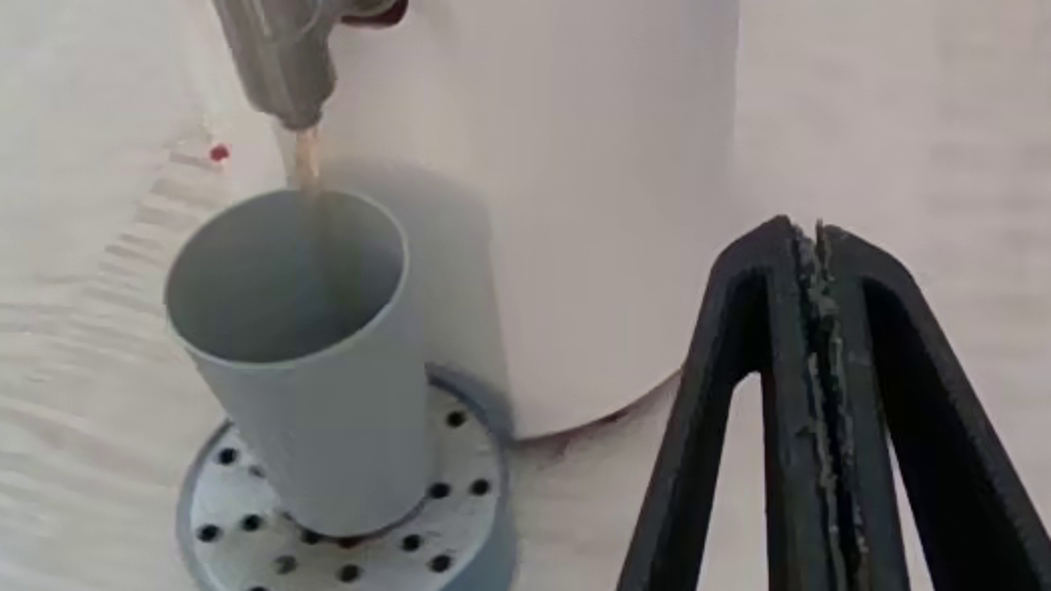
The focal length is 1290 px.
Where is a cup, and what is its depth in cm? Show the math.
Pixel: (293, 313)
Edges: (241, 203), (422, 501)
Size in the image = √((422 - 241)² + (501 - 203)²) = 349 px
Actual size ≈ 12.3 cm
Depth = focal length × actual size / size in the image = 1290 × 12.3 / 349 = 45.5 cm
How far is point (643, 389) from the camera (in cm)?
54.4
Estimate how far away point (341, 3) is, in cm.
36.2
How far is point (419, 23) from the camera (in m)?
0.394
